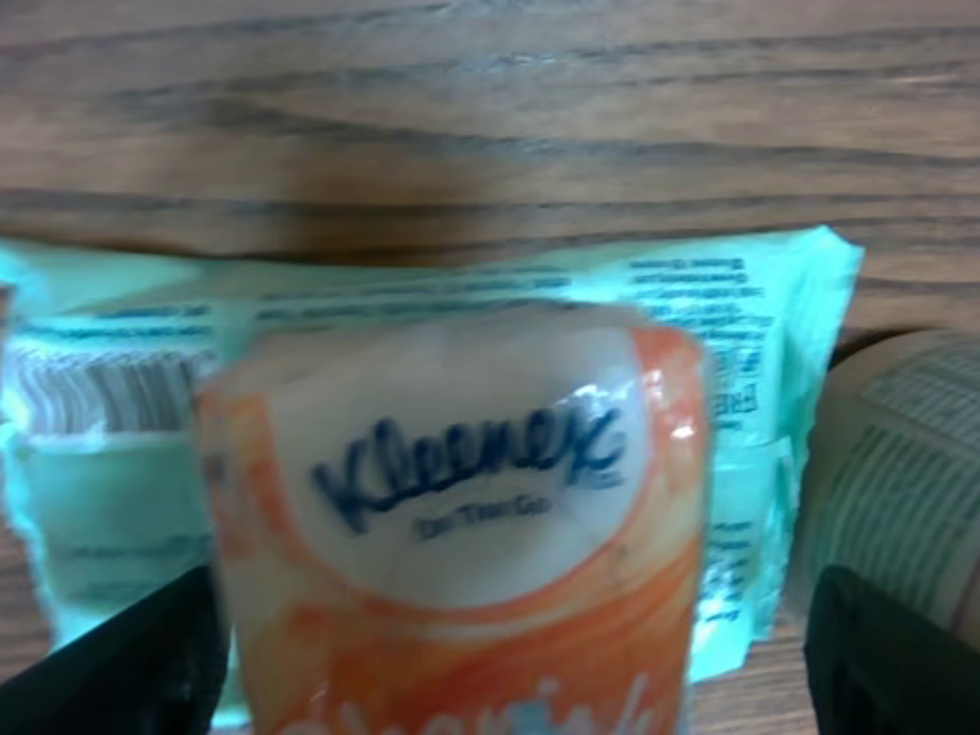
By how much, and which way, is the teal wipes pack off to the side of the gripper?
A) left: 0.049 m
B) right: 0.049 m
Answer: A)
fingertips to the teal wipes pack, forward component along the gripper's pointing direction only? Answer in m.
Answer: 0.009 m
